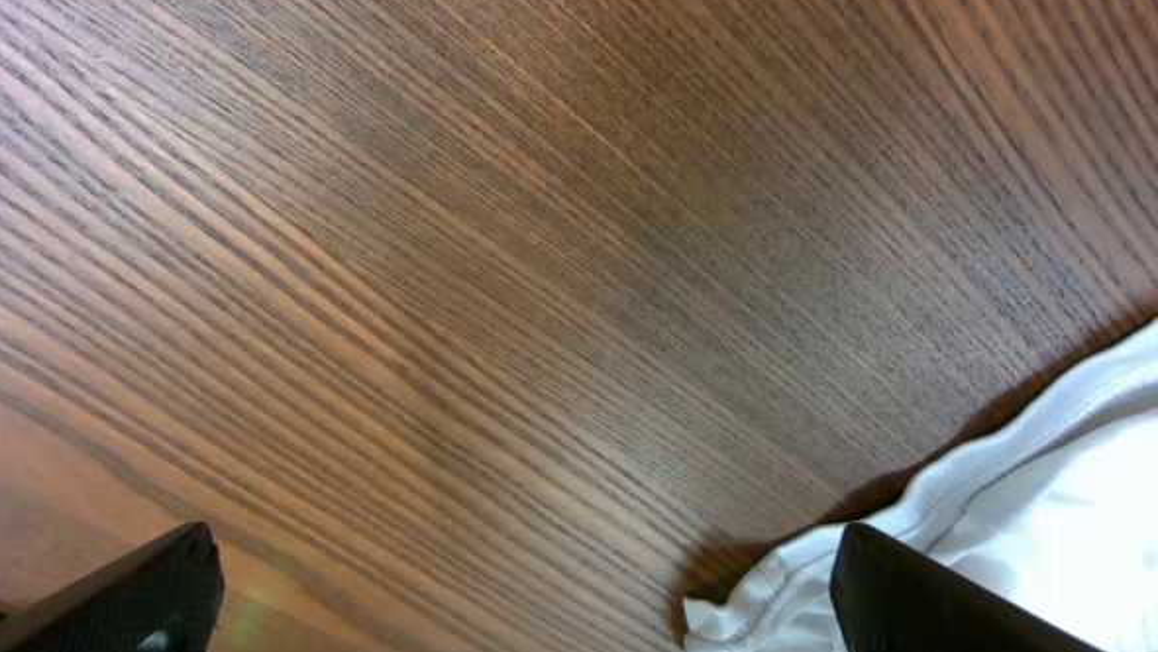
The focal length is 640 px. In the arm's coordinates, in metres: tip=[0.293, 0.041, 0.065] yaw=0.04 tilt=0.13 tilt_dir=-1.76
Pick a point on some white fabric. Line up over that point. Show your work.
White fabric: pixel (1029, 511)
Spot straight below the gripper: (538, 293)
Error right in the picture ≈ 0.154 m
Error up in the picture ≈ -0.073 m
Picture right, in the arm's axes = (cos(yaw), sin(yaw)) = (cos(0.04), sin(0.04)) = (0.999, 0.040)
Picture up, in the arm's axes = (-sin(yaw), cos(yaw)) = (-0.040, 0.999)
Move = error right * picture right + error up * picture up = 0.154 * (0.999, 0.040) + (-0.073) * (-0.040, 0.999) = (0.157, -0.067) m
Target = tip + move = (0.293, 0.041) + (0.157, -0.067) = (0.450, -0.026) m
Length of the move = sqrt(0.157^2 + (-0.067)^2) = 0.171 m
Lined up before moving (within 0.02 m)? 0.171 >= 0.02, so no
